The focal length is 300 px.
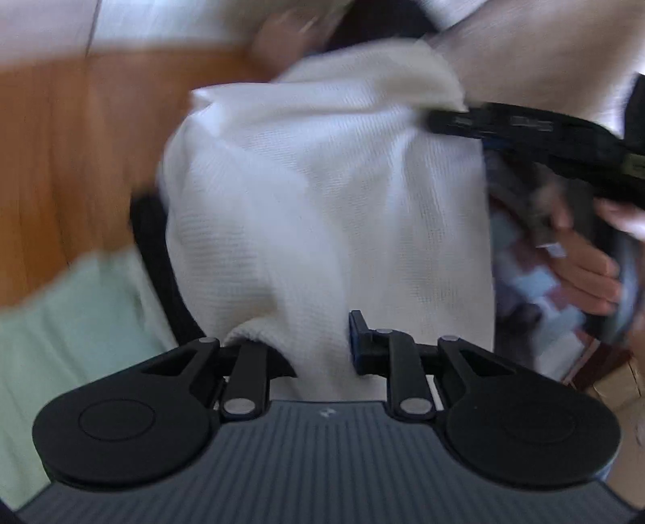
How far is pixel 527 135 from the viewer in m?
0.161

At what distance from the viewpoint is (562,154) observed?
0.147 meters

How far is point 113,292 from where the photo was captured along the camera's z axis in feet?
0.885

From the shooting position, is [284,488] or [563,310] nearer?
[284,488]

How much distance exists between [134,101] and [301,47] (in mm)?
635

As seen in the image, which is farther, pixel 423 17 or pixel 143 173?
pixel 143 173

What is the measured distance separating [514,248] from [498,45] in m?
0.367

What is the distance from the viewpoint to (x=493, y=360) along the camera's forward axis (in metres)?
0.079

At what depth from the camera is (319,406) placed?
0.063 meters

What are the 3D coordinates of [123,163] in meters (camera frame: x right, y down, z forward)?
(-0.375, -0.168, 0.441)

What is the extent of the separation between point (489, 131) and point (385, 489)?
0.217 metres

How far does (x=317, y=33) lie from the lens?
0.943 m

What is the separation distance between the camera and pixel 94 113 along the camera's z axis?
47.9 centimetres

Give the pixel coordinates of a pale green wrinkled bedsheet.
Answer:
(60, 323)

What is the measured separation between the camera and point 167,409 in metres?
0.056

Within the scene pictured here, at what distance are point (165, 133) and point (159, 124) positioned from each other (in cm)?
4.3

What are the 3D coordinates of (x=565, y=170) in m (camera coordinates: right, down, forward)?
(0.166, -0.059, 0.156)

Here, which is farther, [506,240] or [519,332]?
[506,240]
